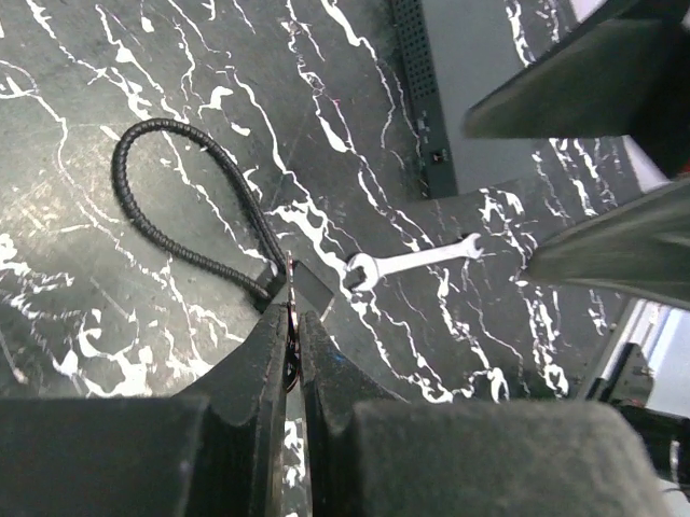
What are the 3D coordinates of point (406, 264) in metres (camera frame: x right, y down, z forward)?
(0.042, 0.004, 0.329)

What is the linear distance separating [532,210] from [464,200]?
9.4cm

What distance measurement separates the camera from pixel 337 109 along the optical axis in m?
0.297

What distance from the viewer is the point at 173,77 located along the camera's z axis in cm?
23.1

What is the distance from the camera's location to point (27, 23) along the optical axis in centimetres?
19.1

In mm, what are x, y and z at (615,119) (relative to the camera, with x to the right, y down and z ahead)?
(123, -64, 224)

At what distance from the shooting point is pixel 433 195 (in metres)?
0.347

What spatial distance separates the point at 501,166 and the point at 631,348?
1.018 ft

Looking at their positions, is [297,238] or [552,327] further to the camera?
[552,327]

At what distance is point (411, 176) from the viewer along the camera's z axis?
33.7 centimetres

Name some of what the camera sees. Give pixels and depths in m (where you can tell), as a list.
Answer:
- thin key (292, 350)
- small silver wrench (412, 259): 0.332 m

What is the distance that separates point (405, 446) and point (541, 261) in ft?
0.445

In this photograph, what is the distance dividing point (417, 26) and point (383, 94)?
5.0 cm

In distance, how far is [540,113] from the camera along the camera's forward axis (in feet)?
0.714

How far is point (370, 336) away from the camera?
308mm

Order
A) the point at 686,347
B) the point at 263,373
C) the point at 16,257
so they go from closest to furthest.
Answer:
the point at 263,373 < the point at 16,257 < the point at 686,347

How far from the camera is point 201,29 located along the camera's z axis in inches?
9.49

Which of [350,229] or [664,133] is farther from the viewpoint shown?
[350,229]
